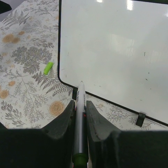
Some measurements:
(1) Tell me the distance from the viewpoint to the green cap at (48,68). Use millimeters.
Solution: 447mm or so.
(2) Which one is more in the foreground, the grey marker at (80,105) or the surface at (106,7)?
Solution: The grey marker at (80,105) is nearer.
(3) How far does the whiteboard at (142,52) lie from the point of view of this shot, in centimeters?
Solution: 26.7cm.
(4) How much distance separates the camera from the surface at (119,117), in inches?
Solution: Somewhere near 13.8in.
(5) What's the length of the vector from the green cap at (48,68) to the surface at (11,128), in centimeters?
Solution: Roughly 19.1cm.
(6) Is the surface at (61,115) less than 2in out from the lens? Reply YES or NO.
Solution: NO.
